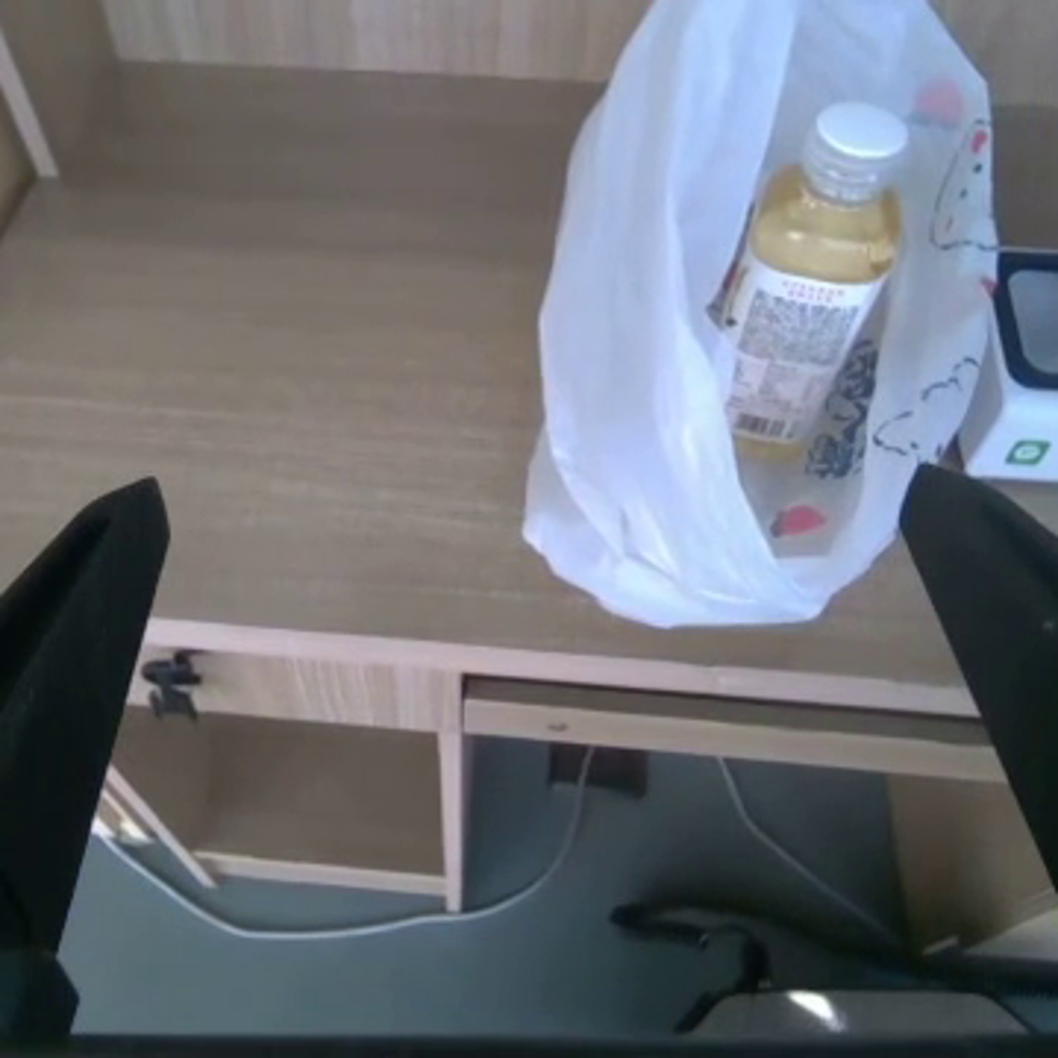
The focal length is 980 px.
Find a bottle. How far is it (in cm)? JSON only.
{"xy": [803, 283], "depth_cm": 41.1}
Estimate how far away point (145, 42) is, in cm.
68.9
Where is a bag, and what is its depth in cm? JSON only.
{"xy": [648, 527], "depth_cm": 37.9}
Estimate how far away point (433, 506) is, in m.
0.482
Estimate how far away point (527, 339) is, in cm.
55.0
